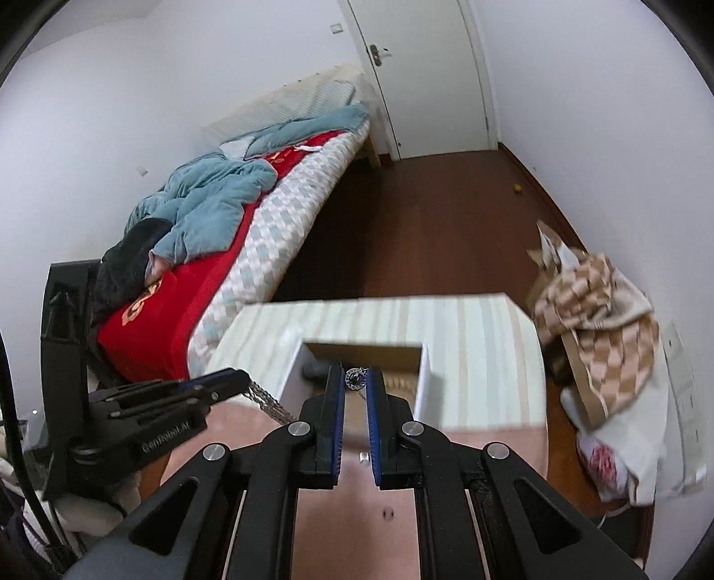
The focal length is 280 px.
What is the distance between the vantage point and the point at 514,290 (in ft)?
3.042

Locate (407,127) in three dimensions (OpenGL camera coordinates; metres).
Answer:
(0.399, 1.290, -1.898)

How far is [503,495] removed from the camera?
0.145 feet

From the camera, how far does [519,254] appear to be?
1.037 m

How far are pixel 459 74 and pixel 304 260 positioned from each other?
5.789 ft

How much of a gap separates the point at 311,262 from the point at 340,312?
936 millimetres

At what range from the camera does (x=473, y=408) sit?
30.6 cm

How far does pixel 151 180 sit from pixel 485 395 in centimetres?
256.2

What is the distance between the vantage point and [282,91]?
169.5 cm

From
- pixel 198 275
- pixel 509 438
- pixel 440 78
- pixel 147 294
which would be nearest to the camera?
pixel 509 438

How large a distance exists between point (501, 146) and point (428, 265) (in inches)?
58.94

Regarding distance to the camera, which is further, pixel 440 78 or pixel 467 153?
pixel 467 153

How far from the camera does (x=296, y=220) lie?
2.706 feet

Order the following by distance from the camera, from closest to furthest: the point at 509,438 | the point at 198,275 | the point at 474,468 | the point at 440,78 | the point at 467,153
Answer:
the point at 474,468
the point at 509,438
the point at 198,275
the point at 440,78
the point at 467,153

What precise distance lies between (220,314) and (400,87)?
2013 mm

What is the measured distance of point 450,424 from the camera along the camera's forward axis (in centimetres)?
30.0

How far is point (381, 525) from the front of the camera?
23.1 cm

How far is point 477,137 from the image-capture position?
1.834m

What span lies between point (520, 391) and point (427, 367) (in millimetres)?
136

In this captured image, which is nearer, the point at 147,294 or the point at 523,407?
the point at 523,407

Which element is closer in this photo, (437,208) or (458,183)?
(437,208)

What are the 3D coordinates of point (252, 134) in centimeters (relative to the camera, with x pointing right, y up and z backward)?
(-86.2, 131.4, -194.3)

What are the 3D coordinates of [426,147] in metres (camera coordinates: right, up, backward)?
(0.563, 1.171, -2.009)
